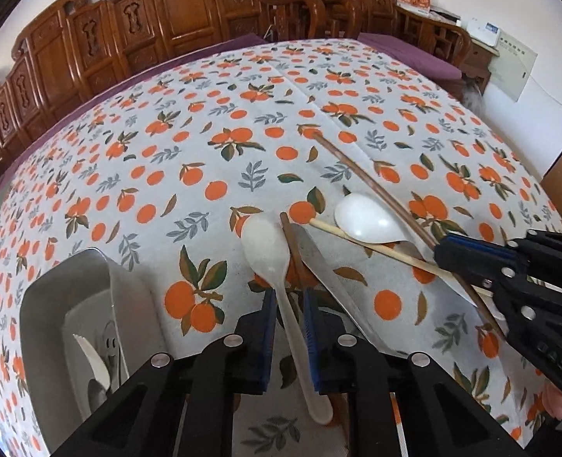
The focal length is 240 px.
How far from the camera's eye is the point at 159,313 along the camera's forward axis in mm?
149

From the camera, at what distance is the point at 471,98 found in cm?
101.7

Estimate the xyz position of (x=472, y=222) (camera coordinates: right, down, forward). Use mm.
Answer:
(183, -7, 175)

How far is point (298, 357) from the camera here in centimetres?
12.7

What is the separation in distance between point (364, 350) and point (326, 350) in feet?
0.044

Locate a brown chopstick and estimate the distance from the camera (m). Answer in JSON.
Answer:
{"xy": [292, 244], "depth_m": 0.170}

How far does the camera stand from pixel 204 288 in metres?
0.158

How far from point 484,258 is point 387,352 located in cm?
8.4

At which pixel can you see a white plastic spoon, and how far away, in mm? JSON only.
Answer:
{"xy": [269, 247], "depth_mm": 158}

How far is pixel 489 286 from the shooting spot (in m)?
0.085

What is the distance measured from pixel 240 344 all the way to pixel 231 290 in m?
0.083

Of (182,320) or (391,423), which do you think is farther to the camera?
(182,320)

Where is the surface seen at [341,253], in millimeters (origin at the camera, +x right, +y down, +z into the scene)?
(43, 18, 168)

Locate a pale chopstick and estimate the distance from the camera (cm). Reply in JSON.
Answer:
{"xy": [394, 254], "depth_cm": 16.0}

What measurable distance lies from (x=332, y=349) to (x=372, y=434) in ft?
0.126

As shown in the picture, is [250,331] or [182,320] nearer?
[250,331]

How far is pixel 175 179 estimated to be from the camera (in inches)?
8.46

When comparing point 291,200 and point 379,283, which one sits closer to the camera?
point 379,283

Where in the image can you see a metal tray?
[84, 278]

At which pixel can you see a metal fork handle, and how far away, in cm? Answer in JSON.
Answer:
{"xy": [322, 267], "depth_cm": 16.1}

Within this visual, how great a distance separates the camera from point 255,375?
0.066m

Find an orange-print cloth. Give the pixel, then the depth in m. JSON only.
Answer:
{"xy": [227, 118], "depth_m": 0.265}

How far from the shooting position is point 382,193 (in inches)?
7.20
